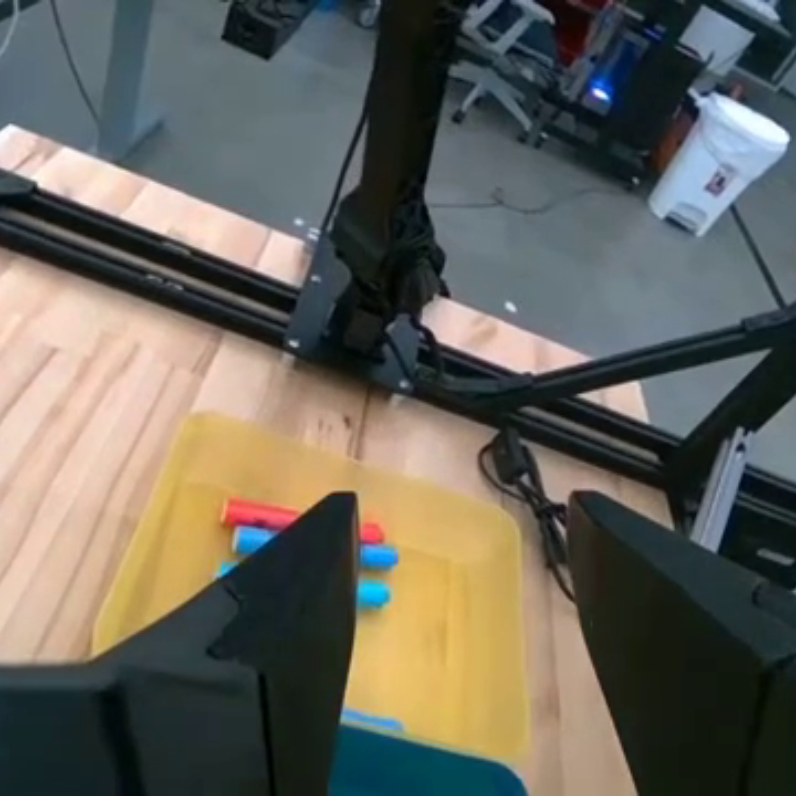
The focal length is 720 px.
Relative to the red marker at (244, 511), is the blue marker at (376, 553) on the left or the right in the image?
Answer: right
Hey, if I want the gripper to keep clear of the blue marker at (376, 553), should it head down or up in the picture?
Answer: up
